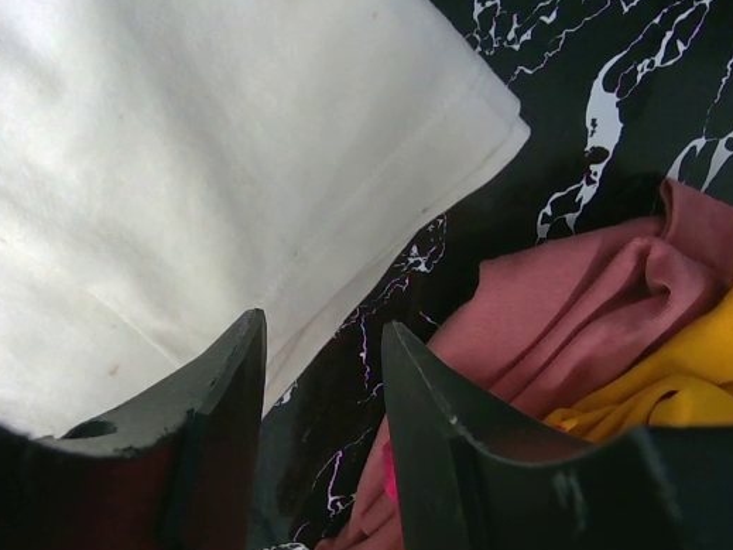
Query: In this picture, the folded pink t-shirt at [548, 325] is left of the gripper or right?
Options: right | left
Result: right
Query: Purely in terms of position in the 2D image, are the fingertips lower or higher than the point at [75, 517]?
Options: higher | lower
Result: higher
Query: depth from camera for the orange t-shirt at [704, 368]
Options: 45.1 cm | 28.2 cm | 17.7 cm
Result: 17.7 cm
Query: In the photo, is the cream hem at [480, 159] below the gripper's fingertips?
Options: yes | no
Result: no
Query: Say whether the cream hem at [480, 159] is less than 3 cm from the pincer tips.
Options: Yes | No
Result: No
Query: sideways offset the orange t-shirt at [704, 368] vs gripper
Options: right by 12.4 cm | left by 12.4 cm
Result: right by 12.4 cm
